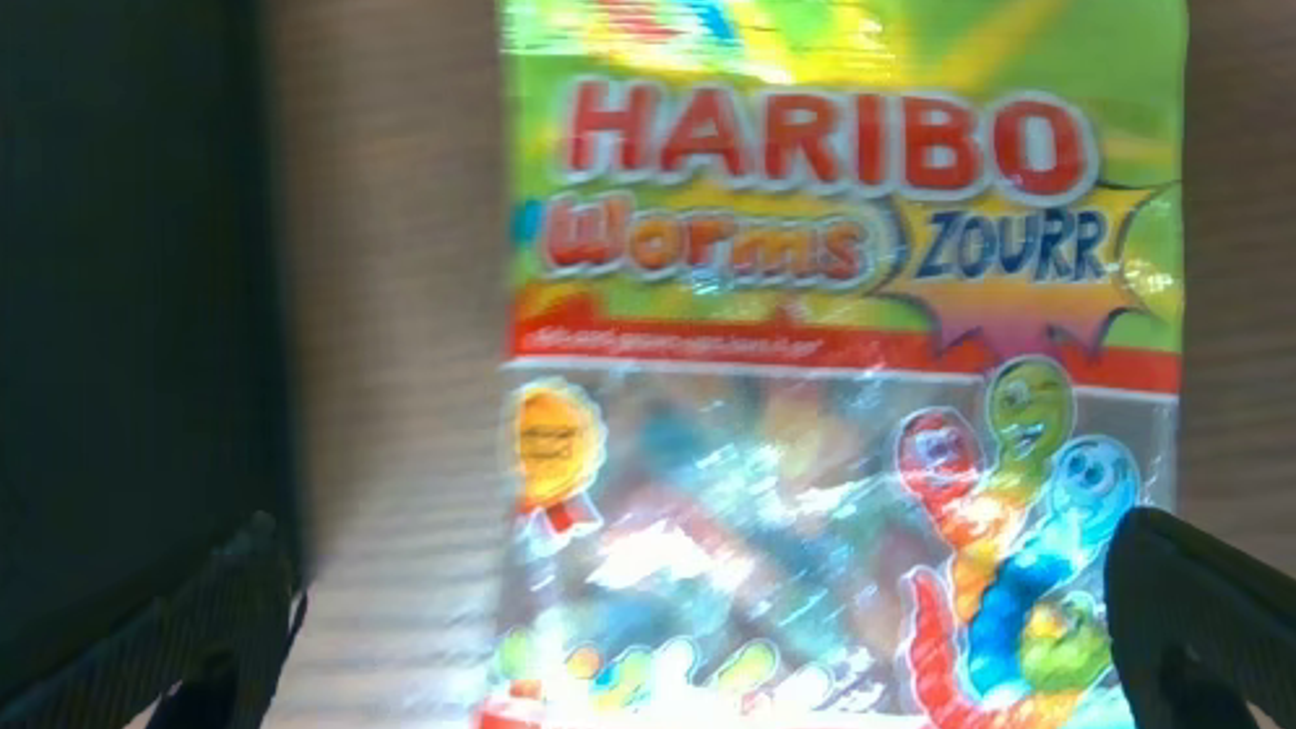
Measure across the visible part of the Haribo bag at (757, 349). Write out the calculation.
Actual span ≈ 13.1 cm
Endpoints: (511, 343), (1177, 361)
Span in pixels = √((1177 - 511)² + (361 - 343)²) = 666 px
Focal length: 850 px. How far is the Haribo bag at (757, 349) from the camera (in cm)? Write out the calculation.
Distance = focal length × actual span / span in pixels = 850 × 13.1 / 666 = 16.7 cm
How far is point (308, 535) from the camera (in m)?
0.19
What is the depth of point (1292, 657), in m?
0.06
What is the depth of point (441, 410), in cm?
19.0
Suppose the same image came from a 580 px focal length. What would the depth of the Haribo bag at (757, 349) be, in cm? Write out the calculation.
Distance = focal length × actual span / span in pixels = 580 × 13.1 / 666 = 11.4 cm
